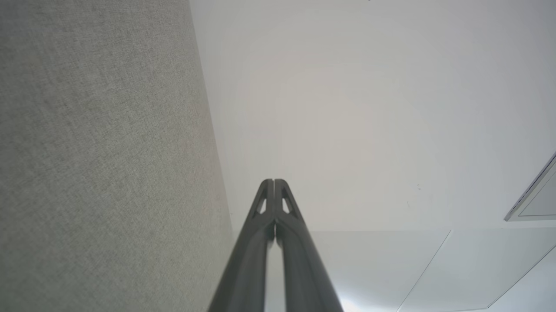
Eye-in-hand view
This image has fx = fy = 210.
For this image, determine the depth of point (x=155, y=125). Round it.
Approximately 23 centimetres.
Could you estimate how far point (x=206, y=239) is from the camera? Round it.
Its depth is about 36 centimetres.
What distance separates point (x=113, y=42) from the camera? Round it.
Its depth is about 17 centimetres.
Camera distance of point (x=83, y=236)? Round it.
Maybe 15 centimetres.
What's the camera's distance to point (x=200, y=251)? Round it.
I'd say 33 centimetres.
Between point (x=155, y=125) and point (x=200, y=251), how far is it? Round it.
The distance is about 21 centimetres.
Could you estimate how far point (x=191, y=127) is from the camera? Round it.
Its depth is about 31 centimetres.
